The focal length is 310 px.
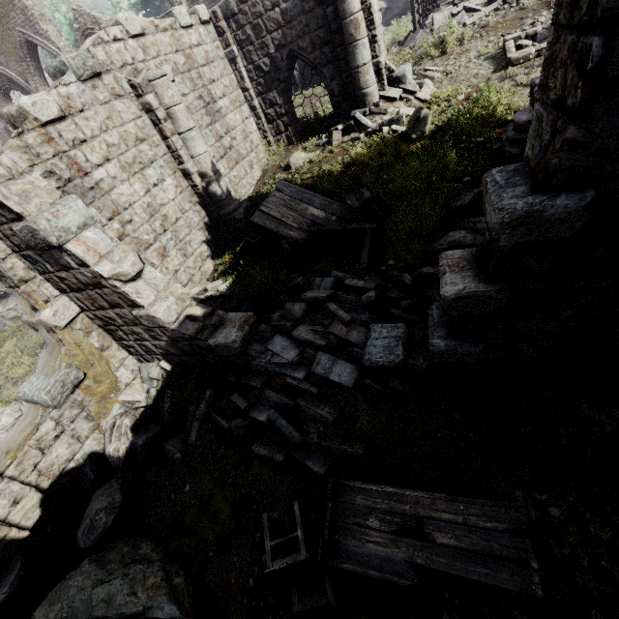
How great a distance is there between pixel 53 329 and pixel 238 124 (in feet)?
30.2

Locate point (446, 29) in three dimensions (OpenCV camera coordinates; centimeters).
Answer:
(544, -1112, 1230)

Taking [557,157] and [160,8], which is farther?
[160,8]

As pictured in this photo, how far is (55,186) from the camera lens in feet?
19.5

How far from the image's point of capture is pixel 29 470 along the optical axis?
539cm

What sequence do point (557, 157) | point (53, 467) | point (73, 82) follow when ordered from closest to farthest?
point (557, 157) < point (53, 467) < point (73, 82)

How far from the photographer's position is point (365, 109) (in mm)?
10430

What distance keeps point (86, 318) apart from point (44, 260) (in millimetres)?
1470

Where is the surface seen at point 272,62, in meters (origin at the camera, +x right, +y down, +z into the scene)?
(-1.30, -8.61, 10.79)

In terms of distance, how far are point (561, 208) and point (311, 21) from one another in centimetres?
1117

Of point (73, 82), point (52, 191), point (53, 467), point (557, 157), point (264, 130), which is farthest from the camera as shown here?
point (264, 130)

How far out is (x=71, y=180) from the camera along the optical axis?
619 cm

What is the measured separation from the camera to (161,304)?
5.57 metres

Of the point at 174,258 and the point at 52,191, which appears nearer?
the point at 52,191

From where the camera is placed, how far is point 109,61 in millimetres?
7043

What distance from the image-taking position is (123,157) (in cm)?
721

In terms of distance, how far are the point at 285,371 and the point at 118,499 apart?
4009 mm

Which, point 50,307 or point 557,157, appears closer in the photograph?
point 557,157

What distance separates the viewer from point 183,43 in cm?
907

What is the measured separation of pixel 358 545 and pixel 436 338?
9.03 feet

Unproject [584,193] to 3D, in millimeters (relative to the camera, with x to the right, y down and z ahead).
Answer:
(2094, -880, 2355)

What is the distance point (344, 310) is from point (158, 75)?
24.4 feet

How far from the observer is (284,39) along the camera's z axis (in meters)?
10.2
